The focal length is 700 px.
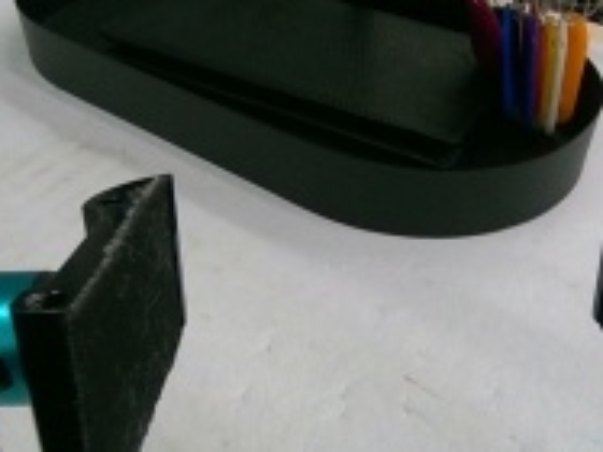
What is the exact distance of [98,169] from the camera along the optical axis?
0.941ft

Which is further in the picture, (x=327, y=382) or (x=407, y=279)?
(x=407, y=279)

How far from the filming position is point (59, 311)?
74 mm

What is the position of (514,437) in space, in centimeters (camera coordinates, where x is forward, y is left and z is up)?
(18.9, -5.9, -5.9)

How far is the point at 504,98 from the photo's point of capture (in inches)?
11.55

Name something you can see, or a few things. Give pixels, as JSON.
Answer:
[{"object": "black oval tray", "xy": [140, 53]}]

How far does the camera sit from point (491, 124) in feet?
0.99

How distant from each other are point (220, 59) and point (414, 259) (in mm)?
135

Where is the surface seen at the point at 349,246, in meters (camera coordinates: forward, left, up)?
(0.251, -0.018, -0.008)

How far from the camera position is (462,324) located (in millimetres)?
221

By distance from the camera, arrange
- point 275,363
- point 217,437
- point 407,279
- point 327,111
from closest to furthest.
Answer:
1. point 217,437
2. point 275,363
3. point 407,279
4. point 327,111

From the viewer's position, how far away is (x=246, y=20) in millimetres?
348

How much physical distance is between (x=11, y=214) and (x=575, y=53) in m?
0.22

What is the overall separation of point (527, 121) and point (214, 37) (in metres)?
0.15

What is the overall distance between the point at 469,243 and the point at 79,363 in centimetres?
19.7

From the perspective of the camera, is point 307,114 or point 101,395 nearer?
point 101,395

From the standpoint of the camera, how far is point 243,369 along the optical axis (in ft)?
0.68

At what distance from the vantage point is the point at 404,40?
0.33m
